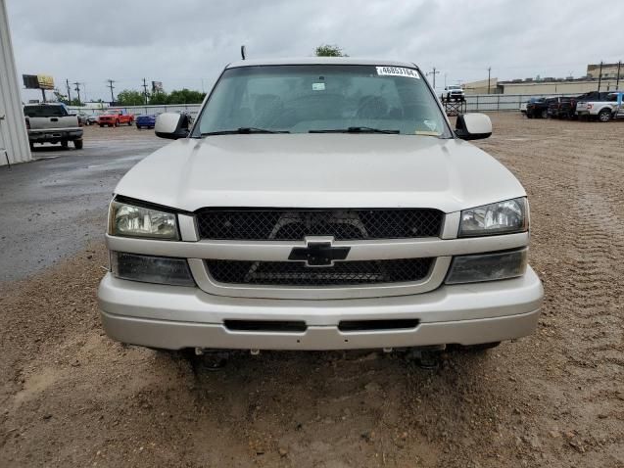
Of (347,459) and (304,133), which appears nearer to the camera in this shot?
(347,459)

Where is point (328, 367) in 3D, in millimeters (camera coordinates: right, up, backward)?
(96, -769, -2992)

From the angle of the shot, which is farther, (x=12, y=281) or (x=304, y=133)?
(x=12, y=281)

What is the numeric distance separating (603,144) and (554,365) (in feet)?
50.9

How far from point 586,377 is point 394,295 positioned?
4.72ft

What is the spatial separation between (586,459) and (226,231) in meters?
1.84

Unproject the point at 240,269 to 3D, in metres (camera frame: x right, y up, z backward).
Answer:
(-0.31, -0.16, -2.27)

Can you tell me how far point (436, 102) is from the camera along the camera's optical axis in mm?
3735

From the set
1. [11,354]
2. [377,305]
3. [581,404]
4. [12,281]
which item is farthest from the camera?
[12,281]

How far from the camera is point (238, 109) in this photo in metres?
3.65

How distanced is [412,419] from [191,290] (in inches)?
49.1

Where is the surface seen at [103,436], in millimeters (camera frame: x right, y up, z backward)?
(-983, -953, -2450)

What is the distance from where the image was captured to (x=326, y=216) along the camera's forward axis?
2180 millimetres

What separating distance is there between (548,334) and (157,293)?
2.52m

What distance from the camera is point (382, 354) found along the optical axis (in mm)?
3108

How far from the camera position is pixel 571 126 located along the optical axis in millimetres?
25356

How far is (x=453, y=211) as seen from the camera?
86.3 inches

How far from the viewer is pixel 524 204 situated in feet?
7.64

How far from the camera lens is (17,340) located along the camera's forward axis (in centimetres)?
342

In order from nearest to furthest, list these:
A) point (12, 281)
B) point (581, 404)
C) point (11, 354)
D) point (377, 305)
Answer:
point (377, 305) → point (581, 404) → point (11, 354) → point (12, 281)

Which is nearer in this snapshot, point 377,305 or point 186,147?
point 377,305

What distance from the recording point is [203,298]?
2210mm

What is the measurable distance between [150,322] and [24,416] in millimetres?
1038
